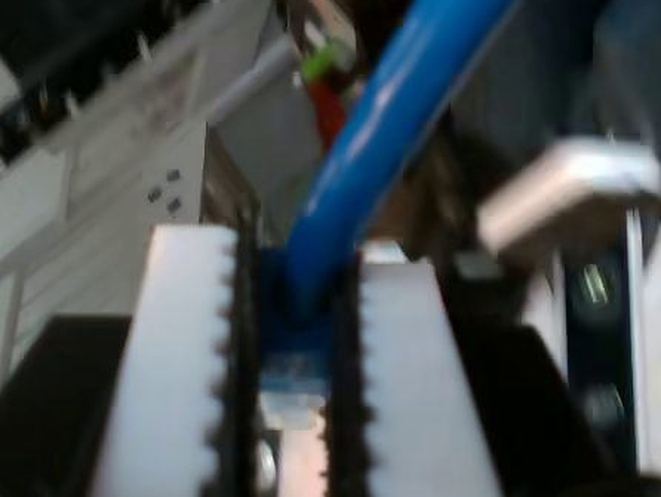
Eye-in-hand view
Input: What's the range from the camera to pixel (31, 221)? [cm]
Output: 337.9 cm
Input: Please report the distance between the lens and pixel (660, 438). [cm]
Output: 158.3 cm
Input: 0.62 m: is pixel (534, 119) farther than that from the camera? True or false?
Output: True
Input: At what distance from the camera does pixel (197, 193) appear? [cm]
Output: 338.4 cm
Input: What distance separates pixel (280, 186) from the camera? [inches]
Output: 143.7 in
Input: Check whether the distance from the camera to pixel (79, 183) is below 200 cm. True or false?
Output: False
